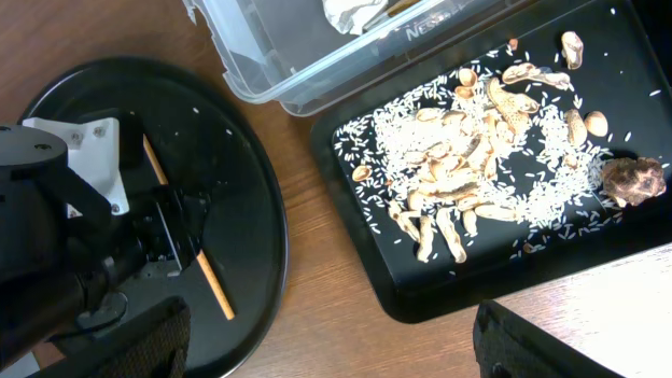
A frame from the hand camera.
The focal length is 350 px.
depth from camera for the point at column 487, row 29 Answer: Approx. 0.280 metres.
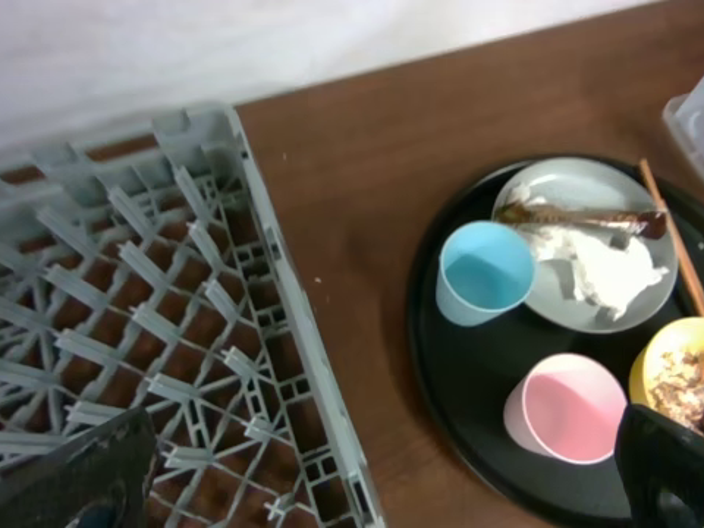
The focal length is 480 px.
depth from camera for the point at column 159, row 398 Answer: Approx. 0.405 metres.
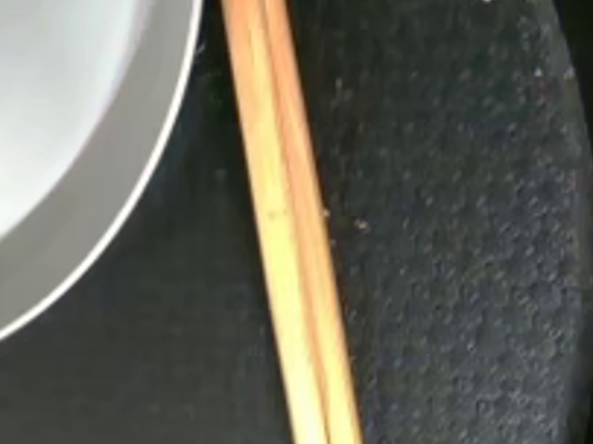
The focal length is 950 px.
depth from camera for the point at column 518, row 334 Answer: Approx. 0.192 metres.
